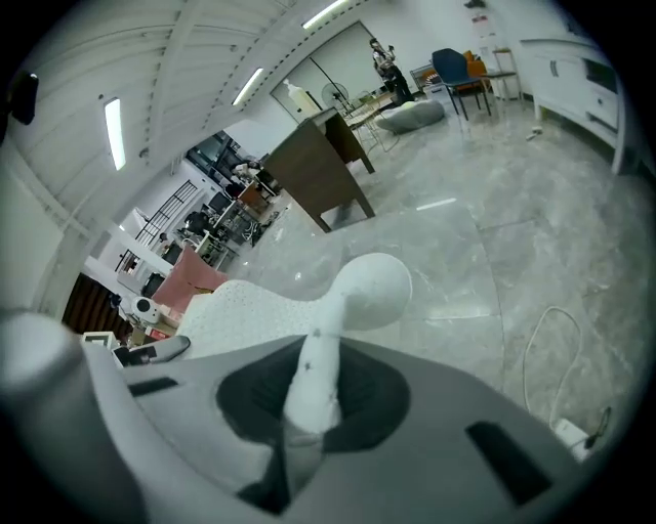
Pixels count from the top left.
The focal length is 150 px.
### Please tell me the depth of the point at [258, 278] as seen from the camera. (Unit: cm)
173.6 centimetres

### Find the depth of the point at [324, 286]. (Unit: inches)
39.6 inches

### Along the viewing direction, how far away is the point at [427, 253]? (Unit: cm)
66.9 centimetres

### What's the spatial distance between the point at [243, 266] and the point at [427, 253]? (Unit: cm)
253.0 centimetres

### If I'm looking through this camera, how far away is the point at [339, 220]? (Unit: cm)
132.1 centimetres

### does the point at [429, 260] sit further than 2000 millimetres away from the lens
nope

